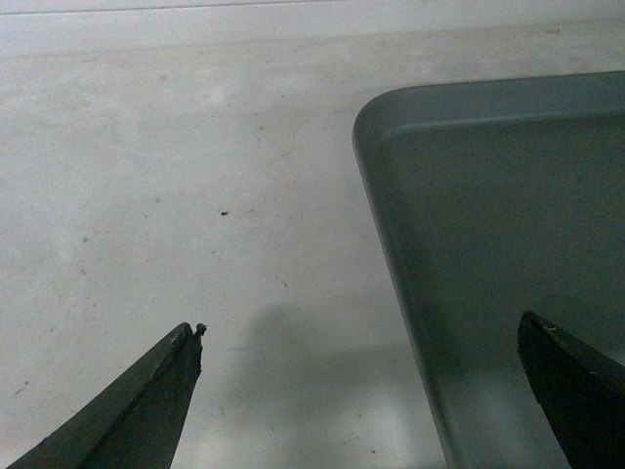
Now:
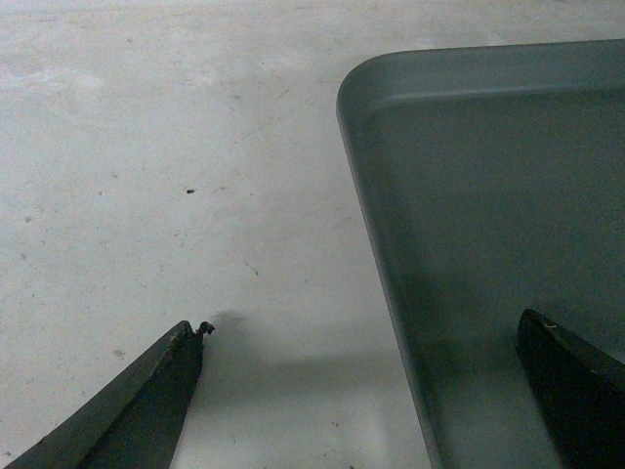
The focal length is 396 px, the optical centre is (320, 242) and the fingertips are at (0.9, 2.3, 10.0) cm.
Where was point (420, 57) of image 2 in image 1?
[427, 91]
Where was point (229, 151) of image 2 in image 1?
[256, 177]
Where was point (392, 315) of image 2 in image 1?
[405, 319]
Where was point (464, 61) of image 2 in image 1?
[466, 94]
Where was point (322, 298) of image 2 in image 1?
[343, 306]
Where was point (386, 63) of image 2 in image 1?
[396, 98]
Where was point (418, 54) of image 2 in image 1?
[425, 89]
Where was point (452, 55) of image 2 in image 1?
[455, 89]
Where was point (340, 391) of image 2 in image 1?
[360, 385]
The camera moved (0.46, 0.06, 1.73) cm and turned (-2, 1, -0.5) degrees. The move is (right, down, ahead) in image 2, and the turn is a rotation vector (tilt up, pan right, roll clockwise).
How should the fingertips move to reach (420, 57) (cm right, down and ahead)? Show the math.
Match in image 1: (427, 91)
Lens distortion: small
Without the rotation = (427, 91) rotated by (2, -1, 0.5) degrees = (422, 77)
Disparity in y = 77 - 57 = 20 px
Pixels from centre = 77 - 242 = -165 px
Depth = (focal length * move down - pixels from centre * move ahead) / disparity = (396 * 0.06 - (-165) * 1.73) / 20 = (23.76 - (-285.45)) / 20 = 309.21 / 20 = 15.5 cm
Right of the camera = (x - centre x) * depth / focal length = (420 - 320) * 15.5 / 396 = 3.9 cm
Down from the camera = (y - centre y) * depth / focal length = (57 - 242) * 15.5 / 396 = -7.2 cm
Offset = (right, down, depth) - fingertips = (3.9, -7.2, 15.5) - (0.9, 2.3, 10.0) = (3.0, -9.5, 5.5) cm
Would closing now pinch that exact spot? no
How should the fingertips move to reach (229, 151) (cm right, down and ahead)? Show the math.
Match in image 1: (256, 177)
Lens distortion: small
Without the rotation = (256, 177) rotated by (2, -1, 0.5) degrees = (249, 162)
Disparity in x = 249 - 229 = 20 px
Pixels from centre = 249 - 320 = -71 px
Depth = (focal length * move right - pixels from centre * move ahead) / disparity = (396 * 0.46 - (-71) * 1.73) / 20 = (182.16 - (-122.83)) / 20 = 304.99 / 20 = 15.2 cm
Right of the camera = (x - centre x) * depth / focal length = (229 - 320) * 15.2 / 396 = -3.5 cm
Down from the camera = (y - centre y) * depth / focal length = (151 - 242) * 15.2 / 396 = -3.5 cm
Offset = (right, down, depth) - fingertips = (-3.5, -3.5, 15.2) - (0.9, 2.3, 10.0) = (-4.4, -5.8, 5.2) cm
Would closing now pinch that exact spot? no
